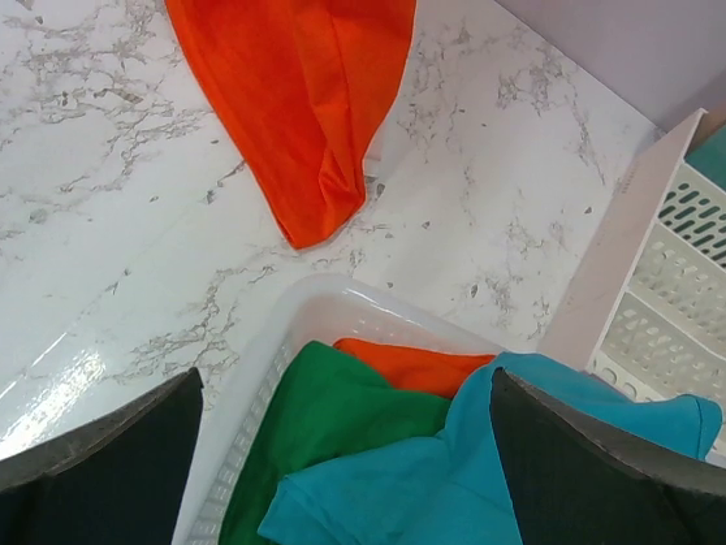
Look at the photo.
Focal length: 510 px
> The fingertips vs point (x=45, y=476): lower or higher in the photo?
higher
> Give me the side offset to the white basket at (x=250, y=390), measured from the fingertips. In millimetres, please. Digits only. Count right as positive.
-55
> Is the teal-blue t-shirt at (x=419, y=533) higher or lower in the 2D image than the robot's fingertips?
lower
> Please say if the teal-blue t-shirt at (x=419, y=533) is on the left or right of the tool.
right
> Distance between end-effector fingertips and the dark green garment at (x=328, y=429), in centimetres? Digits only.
17.5
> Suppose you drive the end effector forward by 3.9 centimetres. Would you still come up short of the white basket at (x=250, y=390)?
yes
